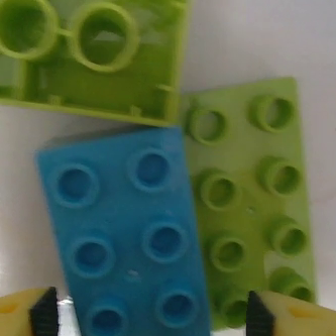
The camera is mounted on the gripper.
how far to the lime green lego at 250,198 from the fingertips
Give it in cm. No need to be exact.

4 cm.

